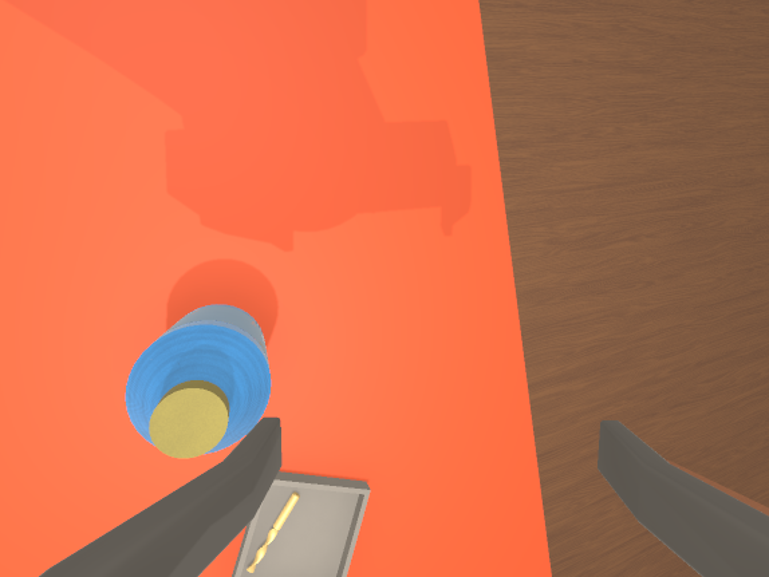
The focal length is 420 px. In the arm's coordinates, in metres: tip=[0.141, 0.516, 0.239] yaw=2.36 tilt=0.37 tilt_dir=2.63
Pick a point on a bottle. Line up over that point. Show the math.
Bottle: at (205, 368)
Where the gripper would land: (319, 327)
Offset right in the picture ≈ -0.074 m
Offset up in the picture ≈ 0.004 m
Picture right, in the arm's axes = (cos(yaw), sin(yaw)) = (cos(2.36), sin(2.36)) = (-0.710, 0.704)
Picture up, in the arm's axes = (-sin(yaw), cos(yaw)) = (-0.704, -0.710)
Move = offset right * picture right + offset up * picture up = -0.074 * (-0.710, 0.704) + 0.004 * (-0.704, -0.710) = (0.050, -0.055) m
Target = tip + move = (0.141, 0.516) + (0.050, -0.055) = (0.191, 0.461) m
Distance to move = sqrt(0.050^2 + (-0.055)^2) = 0.074 m
Lined up before moving (within 0.02 m)? 0.074 >= 0.02, so no
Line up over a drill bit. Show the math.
Drill bit: at (275, 529)
Where the gripper would land: (319, 327)
Offset right in the picture ≈ -0.035 m
Offset up in the picture ≈ -0.160 m
Picture right, in the arm's axes = (cos(yaw), sin(yaw)) = (cos(2.36), sin(2.36)) = (-0.710, 0.704)
Picture up, in the arm's axes = (-sin(yaw), cos(yaw)) = (-0.704, -0.710)
Move = offset right * picture right + offset up * picture up = -0.035 * (-0.710, 0.704) + (-0.160) * (-0.704, -0.710) = (0.137, 0.089) m
Target = tip + move = (0.141, 0.516) + (0.137, 0.089) = (0.278, 0.605) m
Distance to move = sqrt(0.137^2 + 0.089^2) = 0.163 m
Lined up before moving (within 0.02 m)? 0.163 >= 0.02, so no
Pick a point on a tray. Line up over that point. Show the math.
Tray: at (303, 536)
Where the gripper would land: (319, 327)
Offset right in the picture ≈ -0.012 m
Offset up in the picture ≈ -0.175 m
Picture right, in the arm's axes = (cos(yaw), sin(yaw)) = (cos(2.36), sin(2.36)) = (-0.710, 0.704)
Picture up, in the arm's axes = (-sin(yaw), cos(yaw)) = (-0.704, -0.710)
Move = offset right * picture right + offset up * picture up = -0.012 * (-0.710, 0.704) + (-0.175) * (-0.704, -0.710) = (0.132, 0.116) m
Target = tip + move = (0.141, 0.516) + (0.132, 0.116) = (0.273, 0.632) m
Distance to move = sqrt(0.132^2 + 0.116^2) = 0.176 m
Lined up before moving (within 0.02 m)? 0.176 >= 0.02, so no
